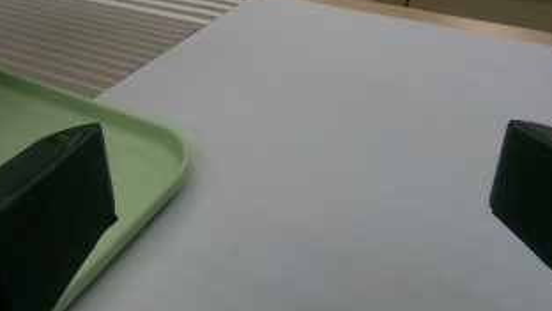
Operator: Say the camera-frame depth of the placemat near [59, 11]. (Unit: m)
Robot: 0.389 m
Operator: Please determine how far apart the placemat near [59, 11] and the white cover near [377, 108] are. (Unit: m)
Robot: 0.339 m
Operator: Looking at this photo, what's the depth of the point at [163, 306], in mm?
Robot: 156 mm
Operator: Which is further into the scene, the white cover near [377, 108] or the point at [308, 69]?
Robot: the point at [308, 69]
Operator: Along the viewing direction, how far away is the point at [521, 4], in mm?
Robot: 1293 mm
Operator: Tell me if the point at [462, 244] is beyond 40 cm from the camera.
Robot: no
